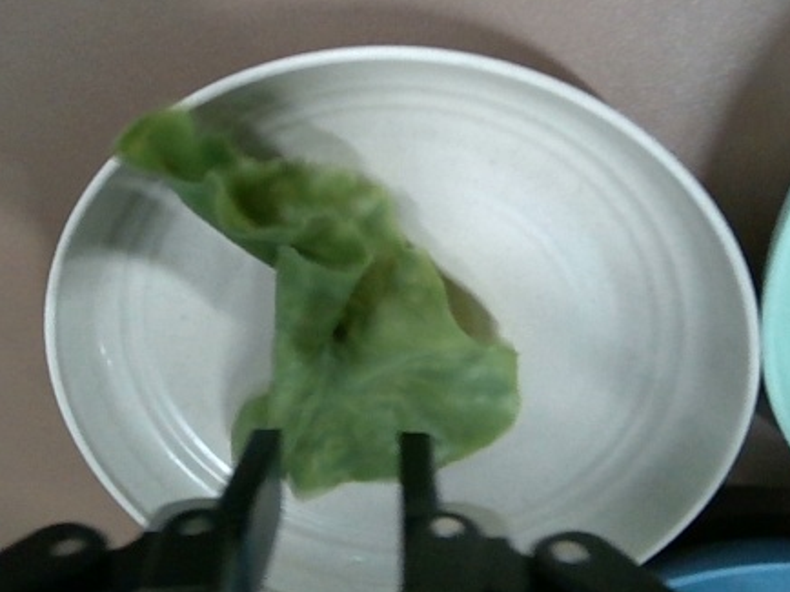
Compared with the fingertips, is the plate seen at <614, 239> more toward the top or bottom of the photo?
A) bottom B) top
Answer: B) top
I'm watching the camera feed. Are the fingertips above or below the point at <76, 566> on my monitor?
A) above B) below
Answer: A) above
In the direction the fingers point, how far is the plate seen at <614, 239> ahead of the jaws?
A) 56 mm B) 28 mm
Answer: B) 28 mm
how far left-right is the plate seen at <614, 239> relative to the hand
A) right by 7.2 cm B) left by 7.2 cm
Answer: A) right by 7.2 cm
